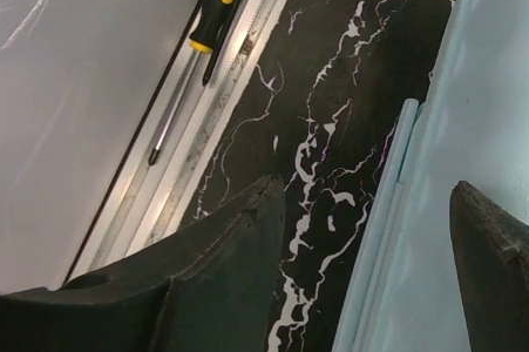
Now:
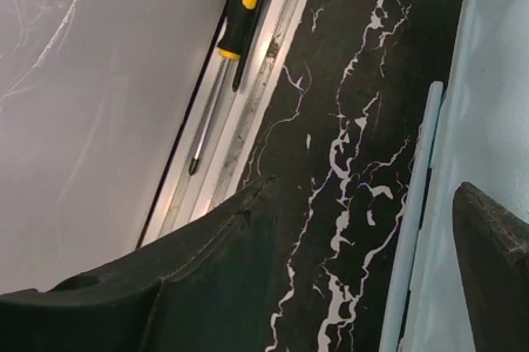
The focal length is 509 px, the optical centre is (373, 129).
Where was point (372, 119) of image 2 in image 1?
[341, 125]
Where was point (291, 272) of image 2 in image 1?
hidden
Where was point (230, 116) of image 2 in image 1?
[197, 110]
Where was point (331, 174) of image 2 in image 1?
[295, 176]
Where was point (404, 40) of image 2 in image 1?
[379, 51]
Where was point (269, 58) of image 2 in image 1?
[242, 54]
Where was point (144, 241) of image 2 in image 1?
[97, 230]
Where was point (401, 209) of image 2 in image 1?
[363, 217]
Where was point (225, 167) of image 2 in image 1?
[188, 160]
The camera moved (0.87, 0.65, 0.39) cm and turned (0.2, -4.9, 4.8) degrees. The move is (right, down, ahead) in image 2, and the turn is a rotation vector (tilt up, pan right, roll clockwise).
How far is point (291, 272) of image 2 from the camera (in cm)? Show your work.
Match in image 1: hidden, so can't triangulate
Depth ~ 35.9 cm
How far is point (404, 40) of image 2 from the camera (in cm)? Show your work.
Match in image 1: (379, 51)
Lens distortion: small
Without the rotation = (379, 51) rotated by (-0.2, 4.9, -4.8) degrees = (416, 50)
Shift in x = 416 - 404 = 12 px
Pixels from centre = 416 - 373 = 43 px
Depth = (focal length * move right - pixels from centre * move ahead) / shift = (509 * 0.87 - 43 * 0.39) / 12 = (442.83 - 16.77) / 12 = 426.06 / 12 = 35.5 cm
